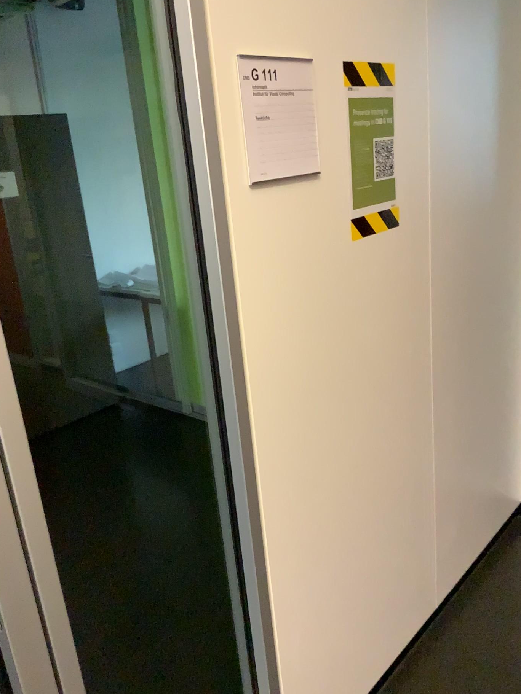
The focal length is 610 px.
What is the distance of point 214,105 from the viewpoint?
1.02 m

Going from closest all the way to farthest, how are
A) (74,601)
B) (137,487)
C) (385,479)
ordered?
(385,479) → (74,601) → (137,487)

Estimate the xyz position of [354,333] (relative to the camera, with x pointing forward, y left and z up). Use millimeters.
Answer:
(1446, -224, 32)

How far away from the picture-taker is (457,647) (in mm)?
1923

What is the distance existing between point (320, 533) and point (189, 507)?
4.92ft

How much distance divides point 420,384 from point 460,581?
0.89 metres

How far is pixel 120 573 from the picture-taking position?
8.00 ft

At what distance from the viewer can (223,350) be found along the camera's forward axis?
3.74ft

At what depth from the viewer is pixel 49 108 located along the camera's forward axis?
4.17 meters

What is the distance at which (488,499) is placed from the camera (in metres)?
2.32

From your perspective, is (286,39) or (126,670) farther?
(126,670)

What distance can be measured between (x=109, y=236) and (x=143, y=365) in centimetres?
105

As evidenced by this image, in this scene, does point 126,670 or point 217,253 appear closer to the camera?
point 217,253

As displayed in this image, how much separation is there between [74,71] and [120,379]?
2213mm

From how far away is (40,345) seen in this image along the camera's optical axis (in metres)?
3.78

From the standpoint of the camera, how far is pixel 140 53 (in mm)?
3237

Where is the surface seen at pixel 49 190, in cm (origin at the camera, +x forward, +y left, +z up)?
(361, 126, 93)

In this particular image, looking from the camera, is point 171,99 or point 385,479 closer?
point 171,99

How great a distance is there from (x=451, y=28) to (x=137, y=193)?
306 cm

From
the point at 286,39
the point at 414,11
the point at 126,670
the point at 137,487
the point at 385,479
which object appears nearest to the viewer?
the point at 286,39

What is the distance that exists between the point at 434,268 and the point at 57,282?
2.69m

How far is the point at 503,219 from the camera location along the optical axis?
202 centimetres

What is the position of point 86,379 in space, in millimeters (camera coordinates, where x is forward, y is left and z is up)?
(4024, 1148, -213)
